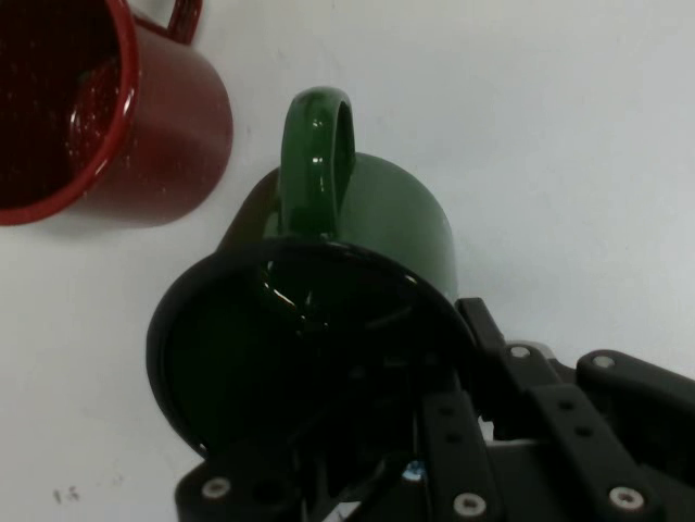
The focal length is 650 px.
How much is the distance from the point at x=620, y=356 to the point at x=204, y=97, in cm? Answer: Close to 18.7 centimetres.
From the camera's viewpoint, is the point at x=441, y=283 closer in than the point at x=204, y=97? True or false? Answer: true
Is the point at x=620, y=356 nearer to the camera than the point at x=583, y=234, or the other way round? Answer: The point at x=620, y=356 is nearer the lens.
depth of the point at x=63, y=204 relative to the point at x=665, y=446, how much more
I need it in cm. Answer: About 7.4 centimetres further away.
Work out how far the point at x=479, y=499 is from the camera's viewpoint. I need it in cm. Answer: Approximately 9.3 centimetres.
